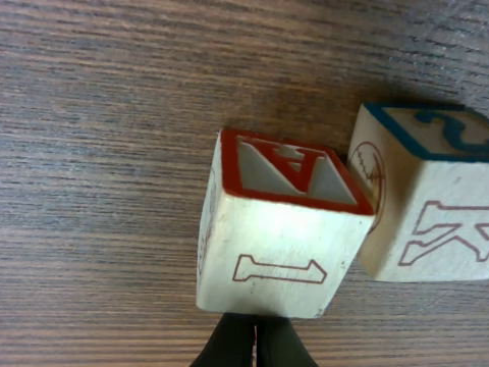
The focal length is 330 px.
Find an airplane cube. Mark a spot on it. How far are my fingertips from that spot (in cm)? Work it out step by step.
Where the fingertips would meet: pixel (254, 304), depth ~ 9.5 cm
Airplane cube: pixel (456, 179), depth ~ 5.8 cm
Ahead = object depth - fingertip depth = 5.8 - 9.5 = -3.7 cm
Right of the fingertips ~ 3.6 cm
Down from the fingertips ~ -3.5 cm
Total distance = sqrt(ahead**2 + right**2 + down**2) = sqrt((-3.7)**2 + 3.6**2 + (-3.5)**2) = 6.2 cm
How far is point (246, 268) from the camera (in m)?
0.065
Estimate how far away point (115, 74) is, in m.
0.071
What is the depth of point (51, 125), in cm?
7.6
